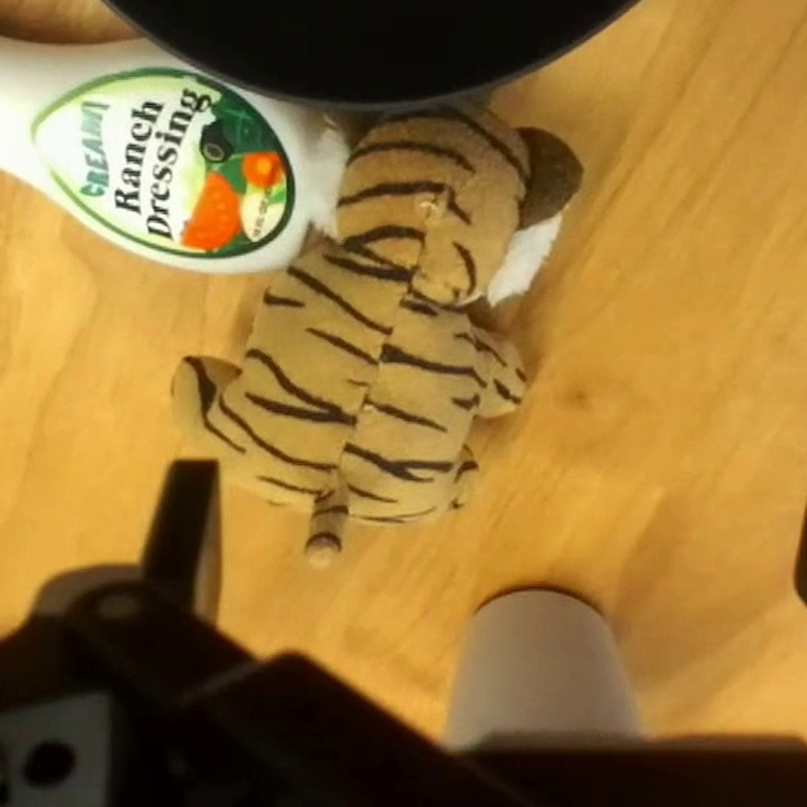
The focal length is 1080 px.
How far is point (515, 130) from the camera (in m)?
0.29
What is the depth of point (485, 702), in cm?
36.2
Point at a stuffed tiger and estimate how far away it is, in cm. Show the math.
Location: (331, 423)
Edges: (269, 499), (559, 140)
Apparent span = √((559 − 269)² + (499 − 140)²) = 461 px
Actual span ≈ 12.3 cm
Distance from the camera = focal length × actual span / apparent span = 1080 × 12.3 / 461 = 28.8 cm
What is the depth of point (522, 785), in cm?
8.7
